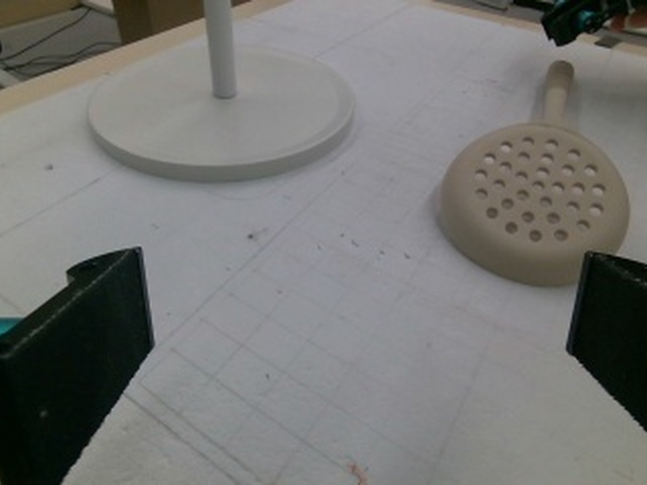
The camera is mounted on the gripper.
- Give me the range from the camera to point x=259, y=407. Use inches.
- Approx. 7.1 inches.
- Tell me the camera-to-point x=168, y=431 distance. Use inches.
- Approx. 6.7 inches.
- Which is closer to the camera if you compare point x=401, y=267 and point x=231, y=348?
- Point x=231, y=348.
